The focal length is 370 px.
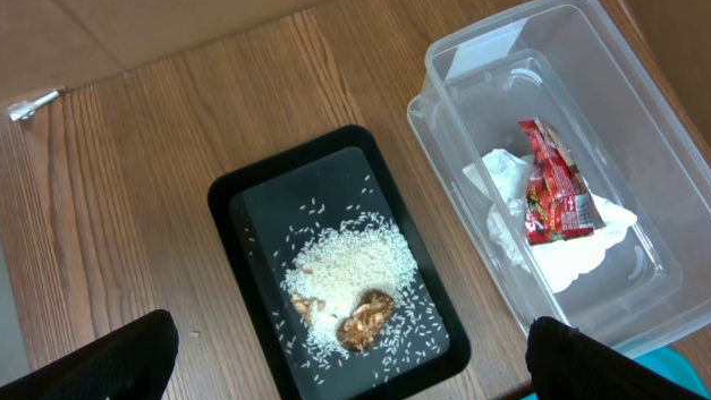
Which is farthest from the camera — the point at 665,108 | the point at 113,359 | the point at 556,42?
the point at 556,42

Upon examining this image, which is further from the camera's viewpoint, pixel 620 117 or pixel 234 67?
pixel 234 67

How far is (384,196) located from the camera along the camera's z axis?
1.372ft

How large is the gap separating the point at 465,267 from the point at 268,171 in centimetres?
24.5

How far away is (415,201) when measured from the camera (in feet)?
1.38

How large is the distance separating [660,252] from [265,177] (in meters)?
0.45

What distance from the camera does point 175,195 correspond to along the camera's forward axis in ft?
1.36

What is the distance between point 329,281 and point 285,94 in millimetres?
227

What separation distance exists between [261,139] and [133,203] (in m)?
0.16

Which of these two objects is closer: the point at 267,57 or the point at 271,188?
the point at 271,188

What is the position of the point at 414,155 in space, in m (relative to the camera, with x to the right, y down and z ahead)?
(0.069, -0.051, 0.432)

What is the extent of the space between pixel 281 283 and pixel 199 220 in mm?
118

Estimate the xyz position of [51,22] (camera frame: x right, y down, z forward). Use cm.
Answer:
(-28.9, -16.9, 34.6)

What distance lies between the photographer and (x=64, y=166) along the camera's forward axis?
420mm

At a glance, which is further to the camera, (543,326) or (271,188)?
(271,188)

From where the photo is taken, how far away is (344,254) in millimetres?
403

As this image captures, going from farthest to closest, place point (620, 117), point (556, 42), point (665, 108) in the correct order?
point (556, 42)
point (620, 117)
point (665, 108)

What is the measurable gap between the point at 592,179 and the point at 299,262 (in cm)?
35.3

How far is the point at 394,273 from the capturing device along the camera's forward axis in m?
0.40

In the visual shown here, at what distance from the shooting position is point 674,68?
0.46 m

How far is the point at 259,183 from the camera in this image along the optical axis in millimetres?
418

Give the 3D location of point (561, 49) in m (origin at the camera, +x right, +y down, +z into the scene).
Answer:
(0.236, -0.173, 0.421)

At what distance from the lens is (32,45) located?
0.36 meters
